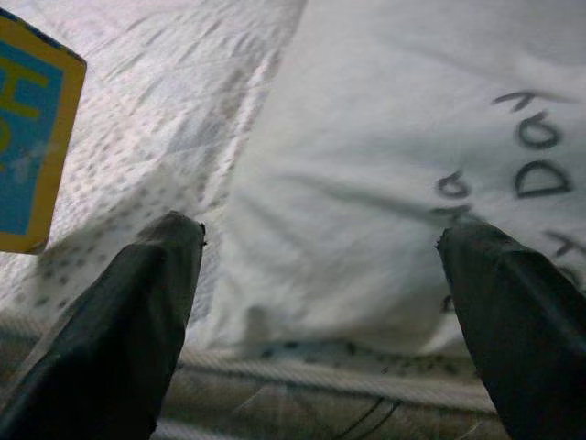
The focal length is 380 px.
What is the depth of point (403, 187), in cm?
19.0
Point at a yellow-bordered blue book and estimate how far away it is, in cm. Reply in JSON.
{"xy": [41, 72], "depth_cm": 28.2}
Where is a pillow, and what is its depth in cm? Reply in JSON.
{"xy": [417, 116], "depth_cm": 19.4}
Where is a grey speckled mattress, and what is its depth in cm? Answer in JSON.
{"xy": [181, 72], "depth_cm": 55.4}
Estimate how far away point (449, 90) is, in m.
0.194
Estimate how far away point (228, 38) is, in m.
0.658
